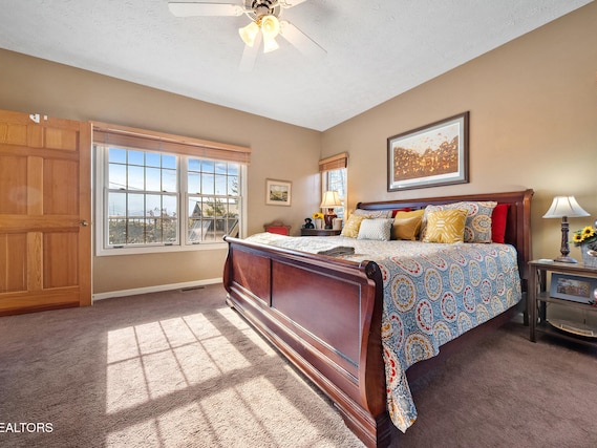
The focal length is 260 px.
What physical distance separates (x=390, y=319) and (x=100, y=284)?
3.63 m

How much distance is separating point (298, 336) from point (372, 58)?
300cm

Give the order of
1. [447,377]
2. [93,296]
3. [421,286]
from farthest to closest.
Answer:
[93,296] → [447,377] → [421,286]

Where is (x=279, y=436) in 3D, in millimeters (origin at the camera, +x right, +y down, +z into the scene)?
(-93, 1035, 1250)

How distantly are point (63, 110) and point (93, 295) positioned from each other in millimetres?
2292

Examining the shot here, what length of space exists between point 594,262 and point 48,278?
5.13 meters

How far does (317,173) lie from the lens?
206 inches

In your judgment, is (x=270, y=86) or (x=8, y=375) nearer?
(x=8, y=375)

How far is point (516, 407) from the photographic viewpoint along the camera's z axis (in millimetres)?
1450

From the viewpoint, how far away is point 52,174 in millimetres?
2866

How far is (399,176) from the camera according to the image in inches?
149

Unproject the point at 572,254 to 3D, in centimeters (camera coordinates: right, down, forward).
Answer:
(251, 28, 241)

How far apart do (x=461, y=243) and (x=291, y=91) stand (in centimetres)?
293

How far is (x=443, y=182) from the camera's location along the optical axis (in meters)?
3.26

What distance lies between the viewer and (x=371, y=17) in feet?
7.70

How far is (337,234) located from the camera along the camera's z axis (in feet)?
14.5

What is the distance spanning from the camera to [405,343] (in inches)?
50.2

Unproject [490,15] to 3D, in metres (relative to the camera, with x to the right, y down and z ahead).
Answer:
(1.72, -1.87, 2.35)

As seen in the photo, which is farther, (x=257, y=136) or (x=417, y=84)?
(x=257, y=136)

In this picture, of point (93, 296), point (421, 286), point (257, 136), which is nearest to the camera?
point (421, 286)

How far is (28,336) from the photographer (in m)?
2.21

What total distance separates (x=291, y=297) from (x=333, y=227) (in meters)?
2.98

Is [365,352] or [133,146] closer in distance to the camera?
[365,352]
